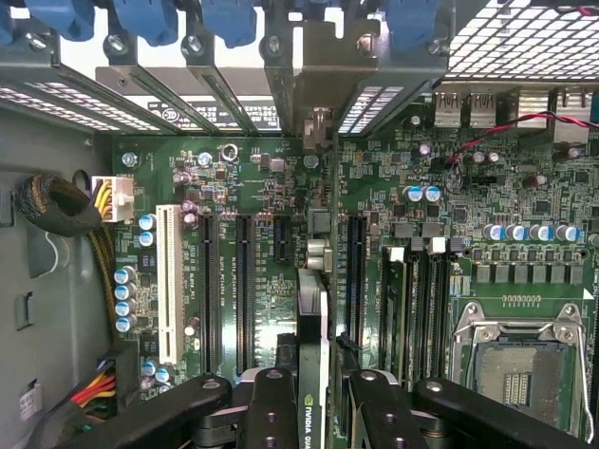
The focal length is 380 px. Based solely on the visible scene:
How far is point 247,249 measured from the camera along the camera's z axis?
209 millimetres

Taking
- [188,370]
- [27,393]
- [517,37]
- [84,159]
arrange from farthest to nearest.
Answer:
[188,370]
[84,159]
[27,393]
[517,37]

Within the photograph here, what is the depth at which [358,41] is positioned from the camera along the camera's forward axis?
95 millimetres

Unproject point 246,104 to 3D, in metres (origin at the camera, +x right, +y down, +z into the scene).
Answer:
(-0.020, -0.046, 0.144)

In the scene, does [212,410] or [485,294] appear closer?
[212,410]

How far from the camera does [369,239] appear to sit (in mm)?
208

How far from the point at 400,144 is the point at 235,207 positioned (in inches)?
3.81

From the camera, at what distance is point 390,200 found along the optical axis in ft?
0.680

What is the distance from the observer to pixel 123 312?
0.204 m

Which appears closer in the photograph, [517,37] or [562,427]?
[517,37]

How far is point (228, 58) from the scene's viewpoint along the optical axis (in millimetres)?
99

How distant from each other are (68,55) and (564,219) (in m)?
0.240

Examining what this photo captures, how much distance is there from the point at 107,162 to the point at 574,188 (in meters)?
0.263

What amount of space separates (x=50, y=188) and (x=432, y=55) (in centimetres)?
15.1

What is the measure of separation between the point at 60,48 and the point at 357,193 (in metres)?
0.149

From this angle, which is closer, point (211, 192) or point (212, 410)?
point (212, 410)

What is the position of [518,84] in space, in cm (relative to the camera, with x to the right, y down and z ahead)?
(10.0, -6.3, 16.9)

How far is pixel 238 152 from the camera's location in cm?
20.6

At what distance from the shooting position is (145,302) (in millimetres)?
210

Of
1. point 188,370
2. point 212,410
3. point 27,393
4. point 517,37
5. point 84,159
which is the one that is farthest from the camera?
point 188,370

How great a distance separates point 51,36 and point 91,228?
0.090 metres

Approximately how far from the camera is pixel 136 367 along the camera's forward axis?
0.679 feet

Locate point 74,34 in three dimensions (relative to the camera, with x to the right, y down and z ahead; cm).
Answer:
(-5.5, -4.7, 9.1)
